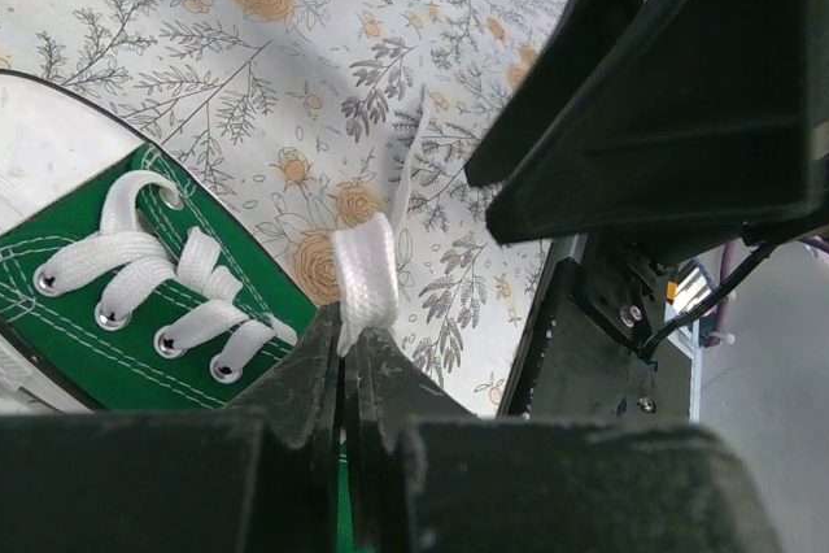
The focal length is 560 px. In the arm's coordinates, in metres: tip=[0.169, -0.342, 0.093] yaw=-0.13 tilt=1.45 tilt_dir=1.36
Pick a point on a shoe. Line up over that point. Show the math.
Shoe: at (87, 271)
Spot straight below the gripper: (240, 397)
Offset right in the image ≈ -0.064 m
Offset up in the image ≈ 0.011 m
Image right, in the arm's axes = (cos(yaw), sin(yaw)) = (cos(-0.13), sin(-0.13)) = (0.992, -0.130)
Image up, in the arm's axes = (-sin(yaw), cos(yaw)) = (0.130, 0.992)
Move = offset right · image right + offset up · image up = -0.064 · (0.992, -0.130) + 0.011 · (0.130, 0.992) = (-0.062, 0.019) m
Goal = tip + move = (0.169, -0.342) + (-0.062, 0.019) = (0.107, -0.323) m
Length of the move = √((-0.062)² + 0.019²) = 0.065 m
Lined up already (within 0.02 m)? 0.065 ≥ 0.02, so no
